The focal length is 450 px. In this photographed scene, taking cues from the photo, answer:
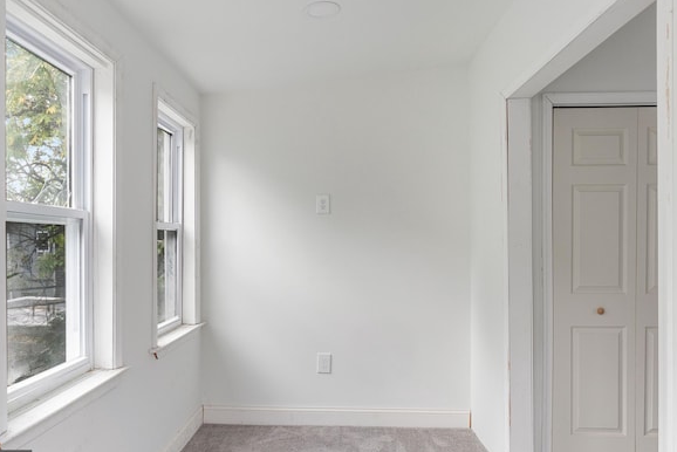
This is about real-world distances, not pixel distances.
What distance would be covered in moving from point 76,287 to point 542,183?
2.33m

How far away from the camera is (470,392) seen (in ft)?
9.75

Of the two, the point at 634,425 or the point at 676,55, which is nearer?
the point at 676,55

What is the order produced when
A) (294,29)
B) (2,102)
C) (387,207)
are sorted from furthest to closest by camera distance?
(387,207) > (294,29) > (2,102)

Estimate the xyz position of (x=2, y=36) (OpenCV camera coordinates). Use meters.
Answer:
(-0.96, -0.54, 1.25)

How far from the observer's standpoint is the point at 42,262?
161 cm

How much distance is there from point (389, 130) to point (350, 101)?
0.33 m

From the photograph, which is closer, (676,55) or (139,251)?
(676,55)

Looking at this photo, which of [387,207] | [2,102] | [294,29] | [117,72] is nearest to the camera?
[2,102]

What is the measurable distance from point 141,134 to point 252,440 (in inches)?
76.0

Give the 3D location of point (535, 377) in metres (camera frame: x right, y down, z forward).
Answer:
(1.07, 0.82, 2.46)

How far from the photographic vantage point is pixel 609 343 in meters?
2.44

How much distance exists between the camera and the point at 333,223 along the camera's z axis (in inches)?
119

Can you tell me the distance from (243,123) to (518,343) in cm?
218

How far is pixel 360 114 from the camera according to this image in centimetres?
304

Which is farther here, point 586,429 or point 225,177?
point 225,177

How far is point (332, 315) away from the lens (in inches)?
119

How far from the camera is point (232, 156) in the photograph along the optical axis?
3.06 m

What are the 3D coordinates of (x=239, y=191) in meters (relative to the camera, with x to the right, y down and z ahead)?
(-0.68, -0.24, 3.05)

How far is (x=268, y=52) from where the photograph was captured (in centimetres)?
251

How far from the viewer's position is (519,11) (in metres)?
2.09

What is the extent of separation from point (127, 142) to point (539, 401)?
8.18ft

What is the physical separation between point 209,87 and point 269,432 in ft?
7.55
